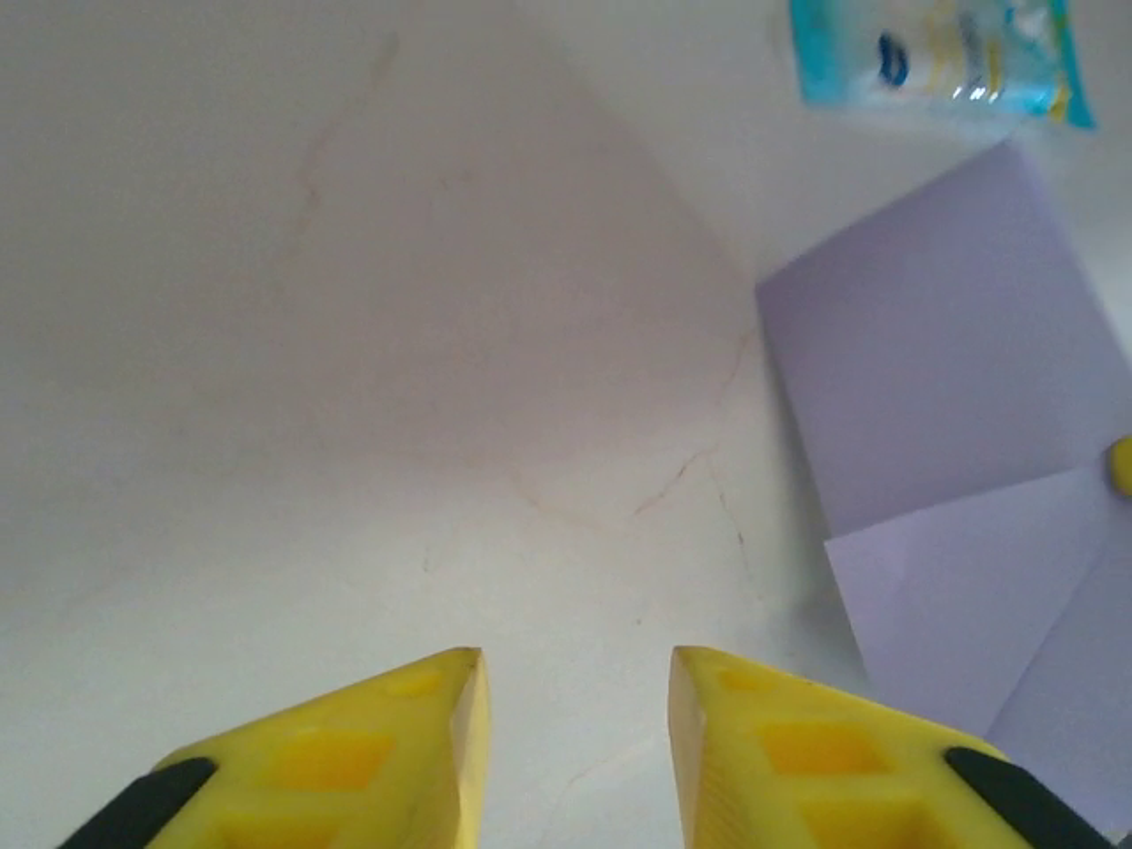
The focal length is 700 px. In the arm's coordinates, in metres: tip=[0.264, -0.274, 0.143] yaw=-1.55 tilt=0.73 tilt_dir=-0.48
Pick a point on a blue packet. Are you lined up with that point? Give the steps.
Blue packet: at (929, 53)
Going straight down, the gripper lands at: (410, 610)
Gap right in the image ≈ 0.226 m
Gap up in the image ≈ 0.239 m
Image right, in the arm's axes = (cos(yaw), sin(yaw)) = (cos(-1.55), sin(-1.55)) = (0.021, -1.000)
Image up, in the arm's axes = (-sin(yaw), cos(yaw)) = (1.000, 0.021)
Move = gap right · image right + gap up · image up = 0.226 · (0.021, -1.000) + 0.239 · (1.000, 0.021) = (0.244, -0.221) m
New position = tip + move = (0.264, -0.274) + (0.244, -0.221) = (0.508, -0.495) m
Length of the move = √(0.244² + (-0.221)²) = 0.329 m
Lined up (within 0.02 m)? 0.329 ≥ 0.02, so no
